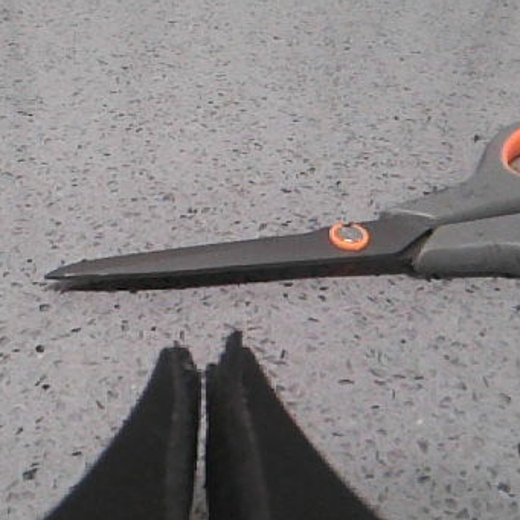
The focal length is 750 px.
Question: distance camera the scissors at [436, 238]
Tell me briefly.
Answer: About 20.9 centimetres from the camera.

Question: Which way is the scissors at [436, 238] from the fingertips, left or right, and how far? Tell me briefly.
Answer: Should be 6.5 centimetres to the right.

